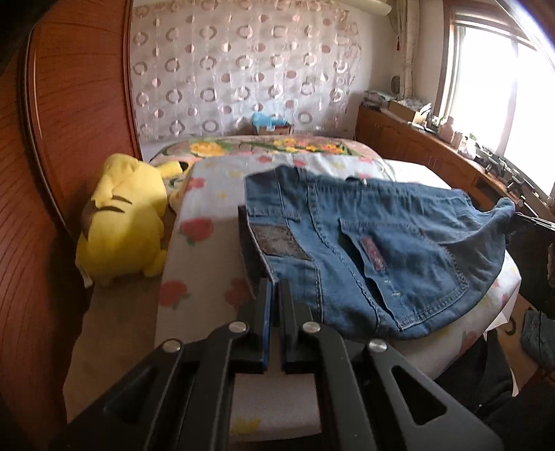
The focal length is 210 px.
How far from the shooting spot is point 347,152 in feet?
4.271

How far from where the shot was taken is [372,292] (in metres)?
0.186

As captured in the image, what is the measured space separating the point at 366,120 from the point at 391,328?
7.728 ft

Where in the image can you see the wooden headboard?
[69,115]

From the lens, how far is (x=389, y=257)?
221mm

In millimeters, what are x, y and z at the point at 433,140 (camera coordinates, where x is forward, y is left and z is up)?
(1195, -1209, 690)

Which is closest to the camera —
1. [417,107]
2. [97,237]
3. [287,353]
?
[287,353]

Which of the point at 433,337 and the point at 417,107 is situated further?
the point at 417,107

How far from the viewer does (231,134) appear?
1.915 m

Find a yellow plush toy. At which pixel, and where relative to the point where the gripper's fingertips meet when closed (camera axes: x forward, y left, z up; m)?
[121, 222], offset (0.241, 0.329, 0.052)

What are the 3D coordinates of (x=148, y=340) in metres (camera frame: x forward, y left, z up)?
(0.356, 0.275, -0.236)

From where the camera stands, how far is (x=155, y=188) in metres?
0.546

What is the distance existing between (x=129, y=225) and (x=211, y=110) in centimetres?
174.7

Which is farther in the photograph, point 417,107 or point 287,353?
point 417,107

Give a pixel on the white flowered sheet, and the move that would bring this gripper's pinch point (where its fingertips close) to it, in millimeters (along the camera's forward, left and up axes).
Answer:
(208, 264), offset (101, 75, -3)

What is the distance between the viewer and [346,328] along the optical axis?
0.472ft

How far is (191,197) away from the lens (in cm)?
32.5

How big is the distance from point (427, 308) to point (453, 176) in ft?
4.988

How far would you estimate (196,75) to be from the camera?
4.707 ft

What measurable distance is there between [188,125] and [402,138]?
1973 millimetres
